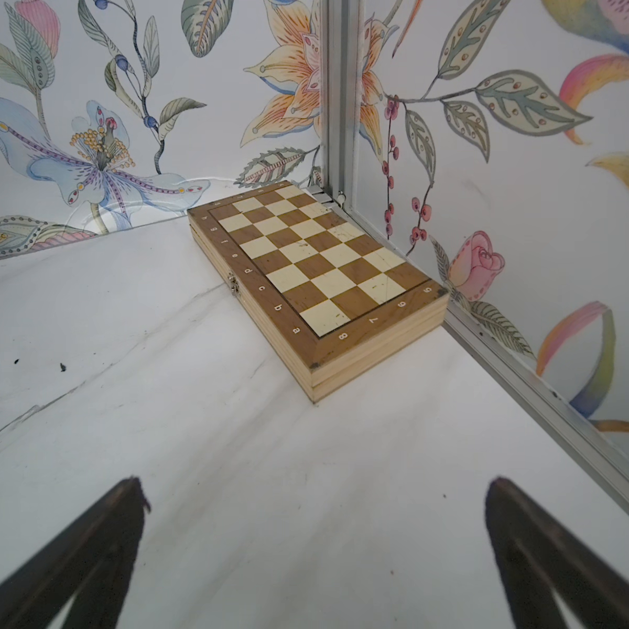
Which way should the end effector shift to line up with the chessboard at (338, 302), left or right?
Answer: right
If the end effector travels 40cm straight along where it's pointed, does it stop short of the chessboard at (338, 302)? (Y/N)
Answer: N
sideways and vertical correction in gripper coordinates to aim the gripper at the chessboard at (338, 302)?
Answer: right 2.3cm, down 2.7cm
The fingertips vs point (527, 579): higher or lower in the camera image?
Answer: higher
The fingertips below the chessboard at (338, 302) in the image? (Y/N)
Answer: Y
